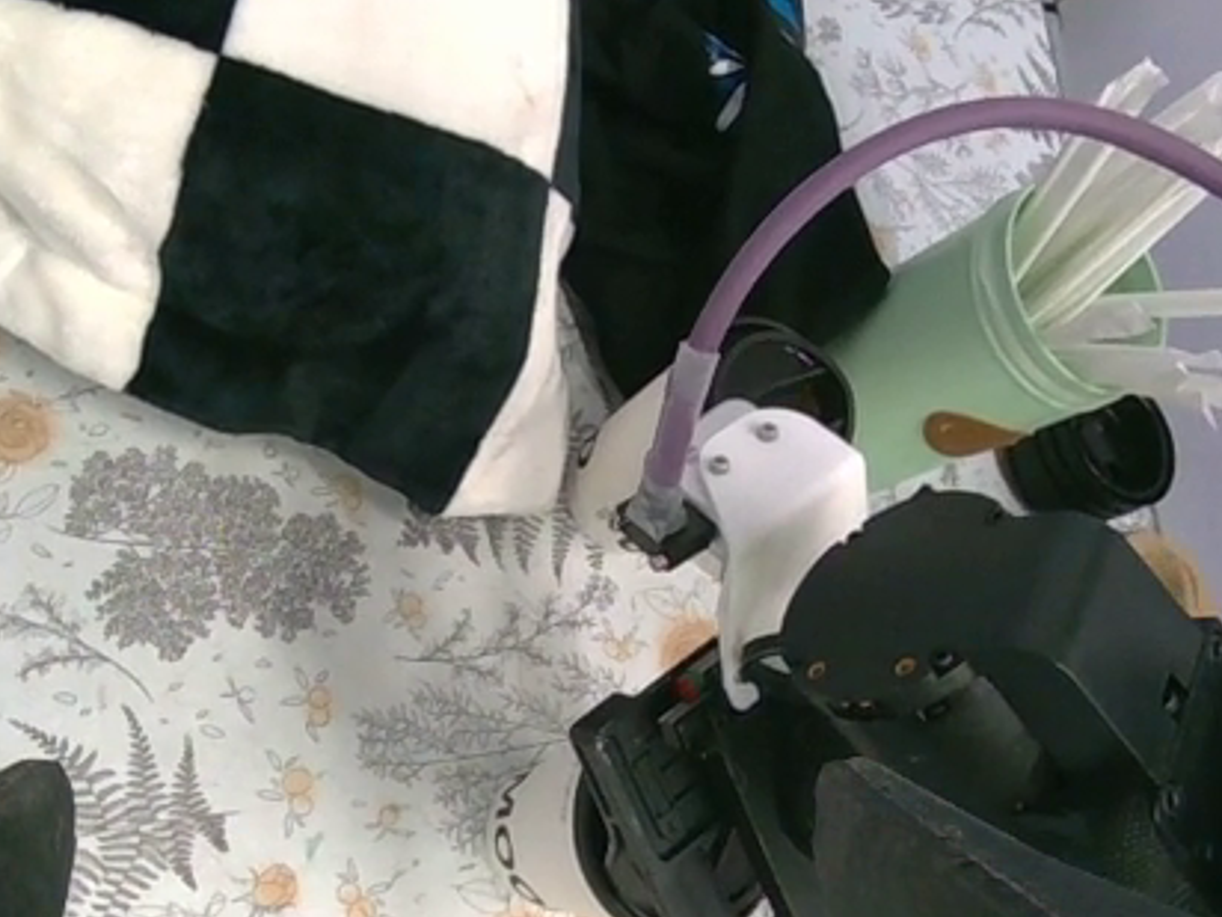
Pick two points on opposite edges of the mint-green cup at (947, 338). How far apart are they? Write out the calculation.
True size ≈ 9.8 cm
Opposite edges: (913, 262), (997, 446)
Apparent size = √((997 − 913)² + (446 − 262)²) = 202 px
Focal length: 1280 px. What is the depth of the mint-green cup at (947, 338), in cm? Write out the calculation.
Depth = focal length × true size / apparent size = 1280 × 9.8 / 202 = 62.1 cm
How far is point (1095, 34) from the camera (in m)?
0.913
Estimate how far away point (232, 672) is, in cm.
53.3
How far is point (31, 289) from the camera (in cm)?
46.9
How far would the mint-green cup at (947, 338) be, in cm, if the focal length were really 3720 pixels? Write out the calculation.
Depth = focal length × true size / apparent size = 3720 × 9.8 / 202 = 180.5 cm
